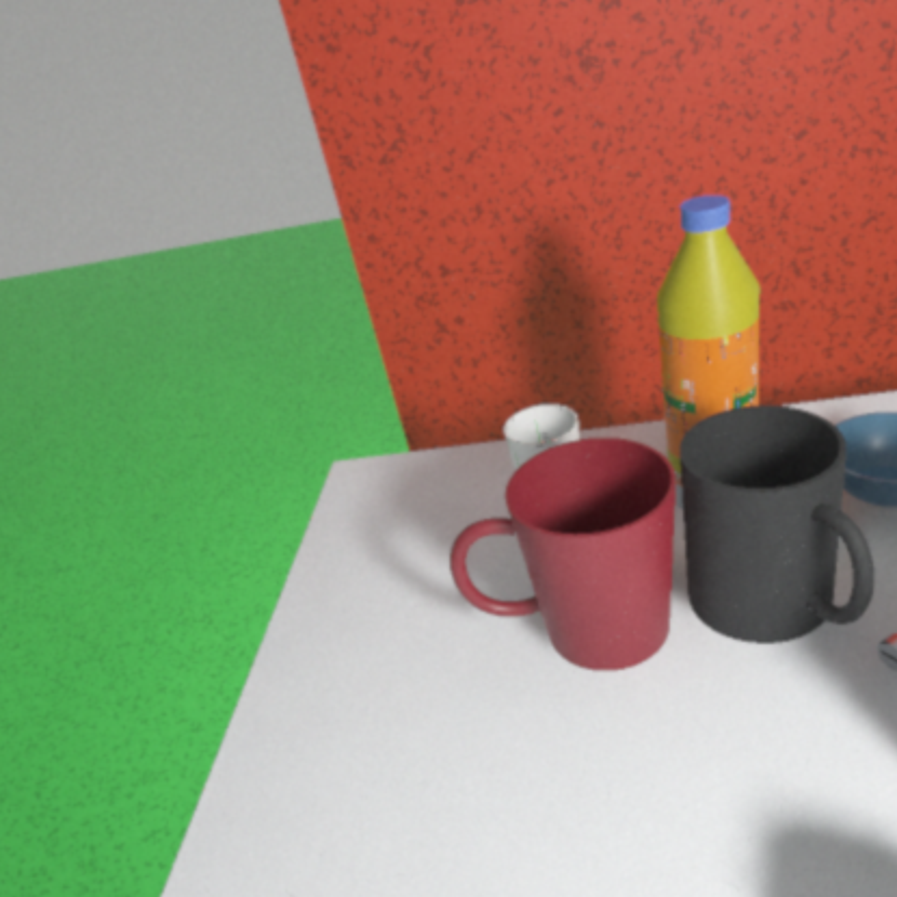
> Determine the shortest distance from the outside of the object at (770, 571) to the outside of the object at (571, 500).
6 millimeters
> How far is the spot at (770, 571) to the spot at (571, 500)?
124 millimeters
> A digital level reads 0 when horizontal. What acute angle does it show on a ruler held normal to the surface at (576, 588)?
5 deg
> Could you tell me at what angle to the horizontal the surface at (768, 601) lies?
90 deg
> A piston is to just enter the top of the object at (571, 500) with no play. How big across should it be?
88 millimeters
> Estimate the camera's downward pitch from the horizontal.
31 deg
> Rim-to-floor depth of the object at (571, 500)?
103 millimeters
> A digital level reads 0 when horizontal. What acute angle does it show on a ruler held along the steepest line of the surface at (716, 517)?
90 deg
